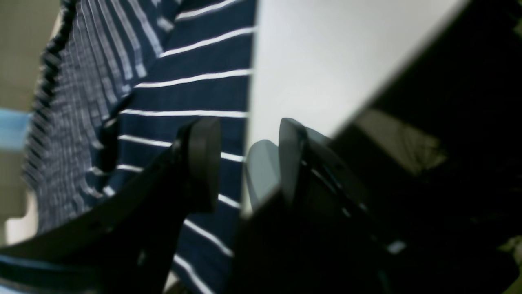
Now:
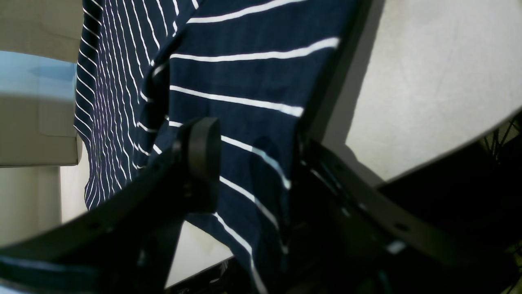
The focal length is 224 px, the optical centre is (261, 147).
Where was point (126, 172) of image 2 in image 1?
hidden
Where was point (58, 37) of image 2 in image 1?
[12, 89]
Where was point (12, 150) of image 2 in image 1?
out of view
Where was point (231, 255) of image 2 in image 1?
[172, 278]
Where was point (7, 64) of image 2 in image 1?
out of view
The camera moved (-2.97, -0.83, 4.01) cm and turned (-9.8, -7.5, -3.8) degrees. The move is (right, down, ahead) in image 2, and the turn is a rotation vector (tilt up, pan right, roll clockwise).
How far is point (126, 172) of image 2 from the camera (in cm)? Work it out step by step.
Match in image 1: hidden, so can't triangulate
Estimated depth ~ 32.0 cm
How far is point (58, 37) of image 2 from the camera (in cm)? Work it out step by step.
Match in image 1: (12, 89)
Lens distortion: too large to triangulate
Estimated depth ~ 65.7 cm
